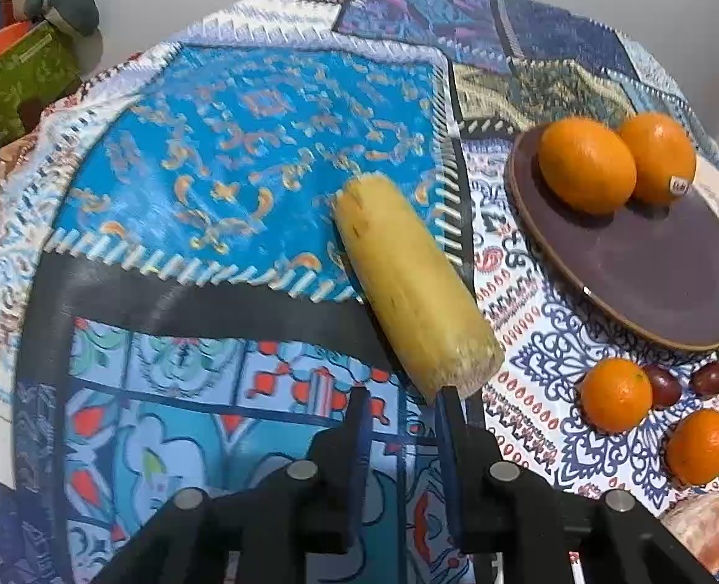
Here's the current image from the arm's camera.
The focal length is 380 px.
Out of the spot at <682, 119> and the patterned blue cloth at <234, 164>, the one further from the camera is the spot at <682, 119>.
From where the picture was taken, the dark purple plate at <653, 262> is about 18.3 cm away.
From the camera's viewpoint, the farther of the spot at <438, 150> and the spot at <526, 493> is the spot at <438, 150>.
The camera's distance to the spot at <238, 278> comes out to 16.2 cm.
